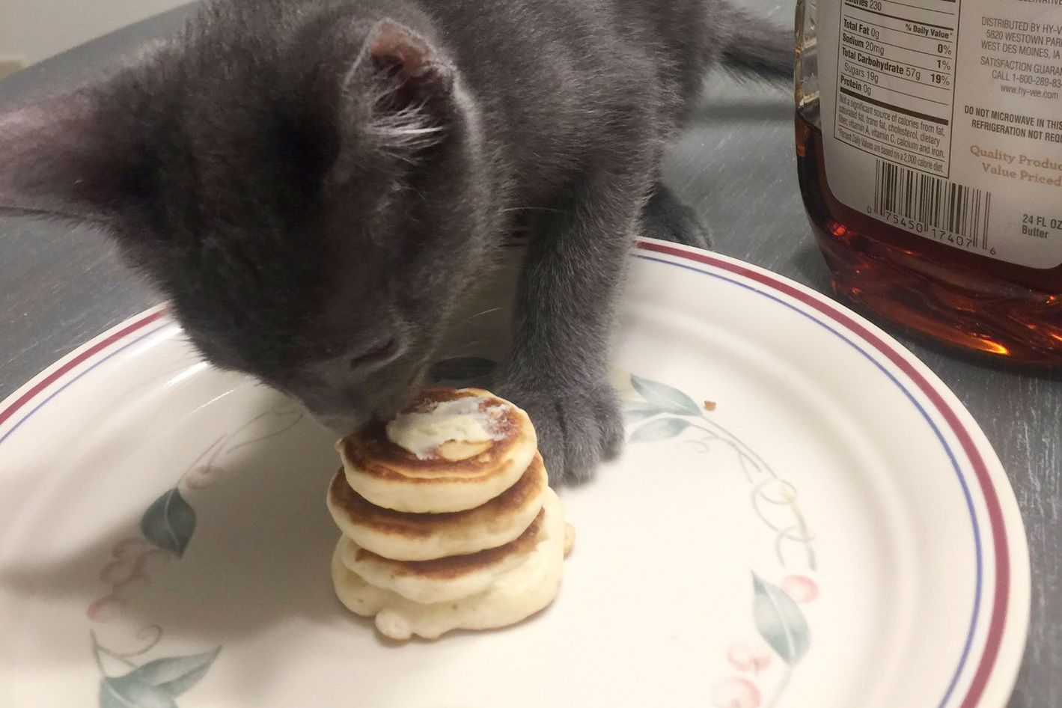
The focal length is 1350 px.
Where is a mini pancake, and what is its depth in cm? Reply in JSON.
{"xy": [474, 607], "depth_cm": 29.0}
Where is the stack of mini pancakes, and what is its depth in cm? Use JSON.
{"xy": [447, 518], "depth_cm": 28.6}
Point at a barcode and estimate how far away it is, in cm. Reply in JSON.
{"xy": [932, 202], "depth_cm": 34.1}
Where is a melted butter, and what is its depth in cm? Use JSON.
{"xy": [442, 426], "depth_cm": 29.8}
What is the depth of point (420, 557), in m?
0.285
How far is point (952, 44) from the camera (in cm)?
31.6
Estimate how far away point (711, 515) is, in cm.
31.0
